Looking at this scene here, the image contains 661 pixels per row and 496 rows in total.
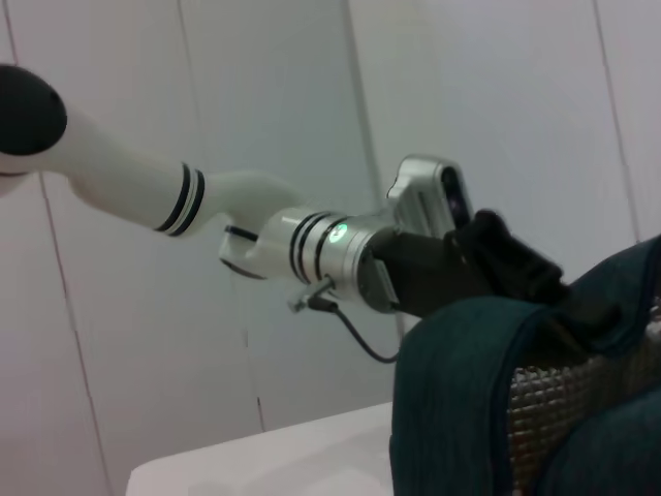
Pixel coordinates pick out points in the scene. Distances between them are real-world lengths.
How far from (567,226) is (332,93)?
2.604 feet

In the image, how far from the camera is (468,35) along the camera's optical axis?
0.913 meters

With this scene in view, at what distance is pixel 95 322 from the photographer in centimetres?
146.0

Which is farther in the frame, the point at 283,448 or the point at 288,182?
the point at 288,182

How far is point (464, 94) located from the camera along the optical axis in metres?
0.957

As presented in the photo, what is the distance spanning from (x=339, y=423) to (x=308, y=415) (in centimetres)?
80.4

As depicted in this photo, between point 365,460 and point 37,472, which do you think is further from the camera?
point 37,472

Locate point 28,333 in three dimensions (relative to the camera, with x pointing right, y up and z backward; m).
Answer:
(-0.709, -0.190, -1.448)

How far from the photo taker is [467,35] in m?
0.916

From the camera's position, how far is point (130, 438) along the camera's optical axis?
4.847 ft

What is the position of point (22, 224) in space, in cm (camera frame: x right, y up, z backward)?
(-71.7, 5.9, -143.6)

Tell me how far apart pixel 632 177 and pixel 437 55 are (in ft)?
1.453

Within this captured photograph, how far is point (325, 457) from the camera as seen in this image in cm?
63.3

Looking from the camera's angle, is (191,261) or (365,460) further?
(191,261)

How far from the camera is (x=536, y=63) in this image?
0.780m

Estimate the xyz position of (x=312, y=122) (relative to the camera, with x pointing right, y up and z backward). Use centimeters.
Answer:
(-5.8, 29.6, -144.6)

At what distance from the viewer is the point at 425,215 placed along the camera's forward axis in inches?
18.92

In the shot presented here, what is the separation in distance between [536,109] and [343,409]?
3.092 feet

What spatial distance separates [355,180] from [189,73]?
44.9 centimetres

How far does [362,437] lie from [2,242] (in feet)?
3.658

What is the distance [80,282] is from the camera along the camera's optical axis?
57.24 inches
